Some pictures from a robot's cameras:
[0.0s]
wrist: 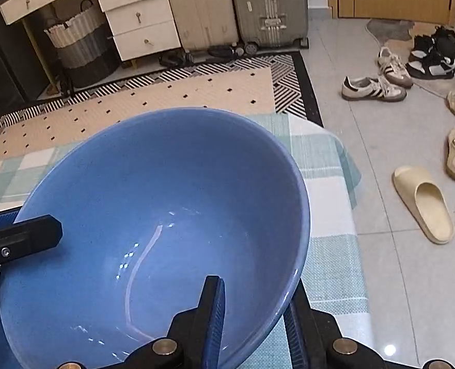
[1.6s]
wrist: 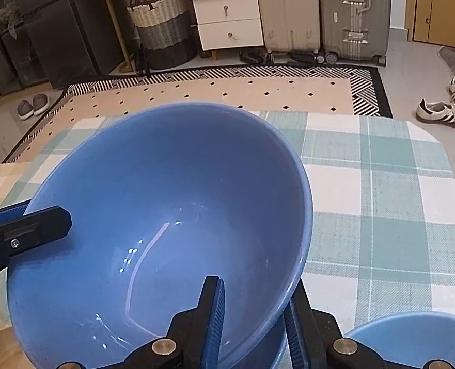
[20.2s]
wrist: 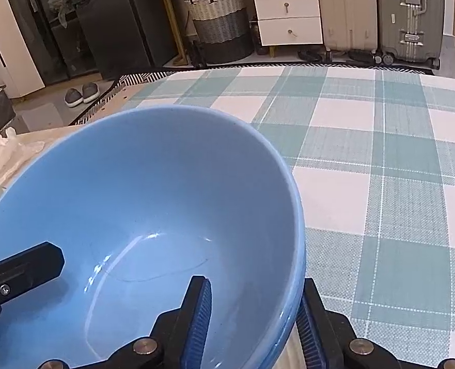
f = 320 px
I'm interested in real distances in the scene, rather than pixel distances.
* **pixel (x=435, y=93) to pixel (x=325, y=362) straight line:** 0.5 m
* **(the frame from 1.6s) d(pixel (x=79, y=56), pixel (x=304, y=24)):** 1.5 m
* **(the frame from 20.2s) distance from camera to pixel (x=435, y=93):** 0.4 m
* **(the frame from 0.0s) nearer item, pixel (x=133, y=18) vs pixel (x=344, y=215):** Pixel (x=344, y=215)
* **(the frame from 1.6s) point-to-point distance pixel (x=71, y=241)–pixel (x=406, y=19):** 2.4 m
